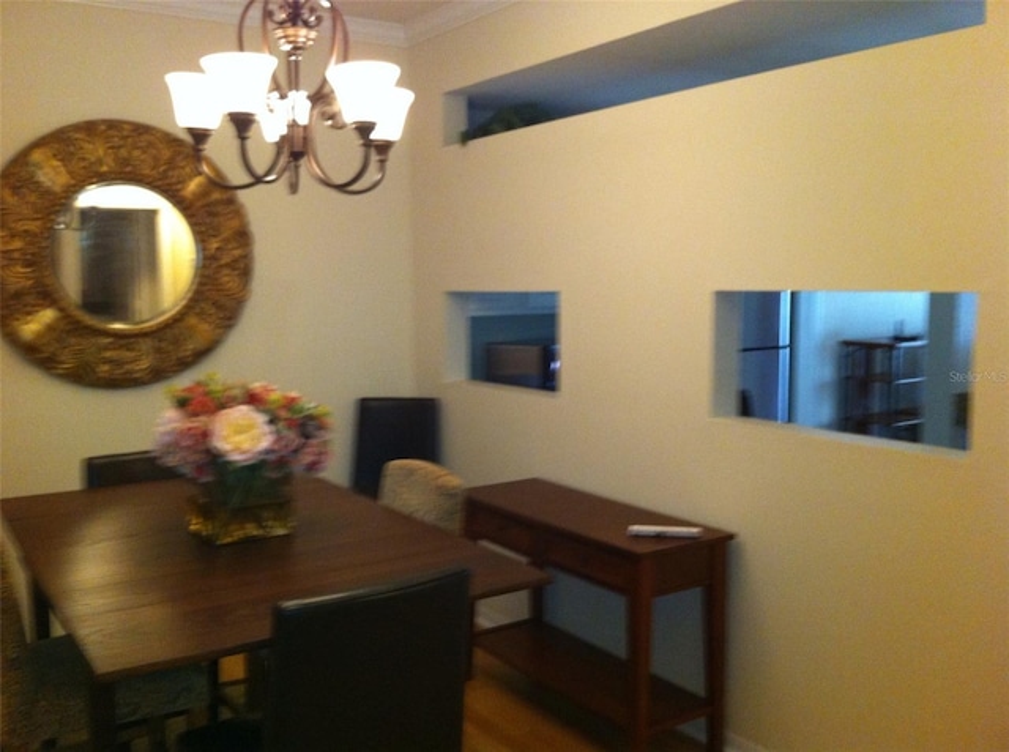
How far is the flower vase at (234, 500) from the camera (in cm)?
255.3
